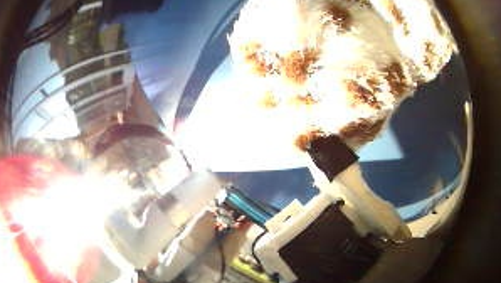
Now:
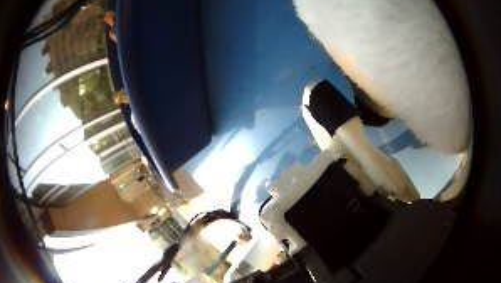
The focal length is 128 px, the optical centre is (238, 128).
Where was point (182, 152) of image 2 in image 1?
[128, 1]
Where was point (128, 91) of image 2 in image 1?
moved
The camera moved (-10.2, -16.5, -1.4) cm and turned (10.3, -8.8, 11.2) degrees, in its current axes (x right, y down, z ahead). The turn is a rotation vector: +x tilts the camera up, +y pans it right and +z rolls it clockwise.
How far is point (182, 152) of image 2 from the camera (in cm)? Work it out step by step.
Match in image 1: (128, 1)
Lens distortion: too large to triangulate
Depth by eye ~ 15.9 cm
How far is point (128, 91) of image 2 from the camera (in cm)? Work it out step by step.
Match in image 1: it moved, so can't triangulate
Depth by eye ~ 8.1 cm
